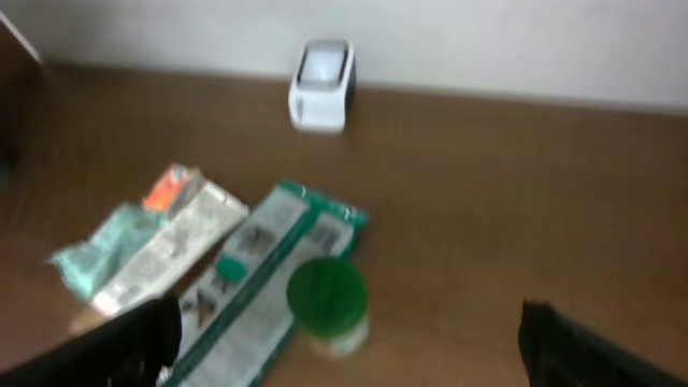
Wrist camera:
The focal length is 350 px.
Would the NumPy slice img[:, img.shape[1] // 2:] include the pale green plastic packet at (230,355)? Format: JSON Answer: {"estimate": "no"}
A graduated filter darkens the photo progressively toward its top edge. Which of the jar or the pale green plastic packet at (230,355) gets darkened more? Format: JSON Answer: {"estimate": "the jar"}
